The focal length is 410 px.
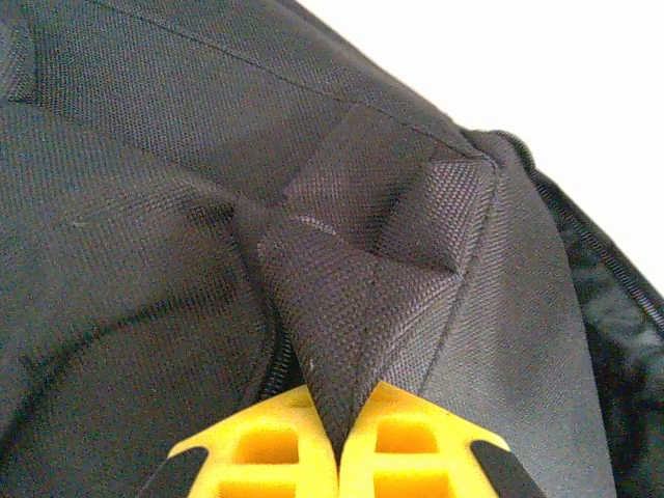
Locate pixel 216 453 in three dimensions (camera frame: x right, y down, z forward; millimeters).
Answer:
(-18, 32, 62)

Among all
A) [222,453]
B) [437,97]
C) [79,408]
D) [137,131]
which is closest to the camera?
[222,453]

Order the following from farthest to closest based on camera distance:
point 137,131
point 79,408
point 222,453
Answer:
1. point 137,131
2. point 79,408
3. point 222,453

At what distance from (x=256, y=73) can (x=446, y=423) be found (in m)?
0.115

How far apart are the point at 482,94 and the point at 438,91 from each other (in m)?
0.037

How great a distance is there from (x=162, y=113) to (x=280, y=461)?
0.102 m

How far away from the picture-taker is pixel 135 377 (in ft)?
0.324

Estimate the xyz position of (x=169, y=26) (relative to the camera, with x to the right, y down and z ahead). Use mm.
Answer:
(-53, -71, 130)

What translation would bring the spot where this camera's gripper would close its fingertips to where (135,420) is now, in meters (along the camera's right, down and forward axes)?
(-0.049, 0.007, 0.003)

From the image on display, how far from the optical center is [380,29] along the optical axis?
28.9 centimetres

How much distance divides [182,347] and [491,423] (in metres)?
0.086

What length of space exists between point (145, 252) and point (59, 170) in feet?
0.103

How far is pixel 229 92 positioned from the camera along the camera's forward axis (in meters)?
0.127

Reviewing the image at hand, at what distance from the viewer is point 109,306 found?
0.319ft

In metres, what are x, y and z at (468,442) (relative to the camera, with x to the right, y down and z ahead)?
(0.021, 0.031, 0.064)

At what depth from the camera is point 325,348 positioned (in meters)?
0.075

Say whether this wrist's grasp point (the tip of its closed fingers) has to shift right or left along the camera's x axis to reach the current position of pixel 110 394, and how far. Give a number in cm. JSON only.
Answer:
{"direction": "left", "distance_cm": 5.5}

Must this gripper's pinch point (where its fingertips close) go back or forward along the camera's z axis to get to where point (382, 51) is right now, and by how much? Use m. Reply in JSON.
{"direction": "forward", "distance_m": 0.196}

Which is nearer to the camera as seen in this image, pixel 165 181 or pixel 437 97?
pixel 165 181

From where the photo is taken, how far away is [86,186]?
10.1 centimetres

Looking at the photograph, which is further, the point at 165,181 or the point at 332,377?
the point at 165,181

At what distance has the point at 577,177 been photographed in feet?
1.038

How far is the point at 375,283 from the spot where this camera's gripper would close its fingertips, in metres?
0.030

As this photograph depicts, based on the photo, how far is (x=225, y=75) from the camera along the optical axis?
0.422ft

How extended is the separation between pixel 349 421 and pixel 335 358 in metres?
0.011

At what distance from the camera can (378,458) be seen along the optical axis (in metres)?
0.060

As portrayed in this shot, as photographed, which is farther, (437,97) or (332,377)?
(437,97)
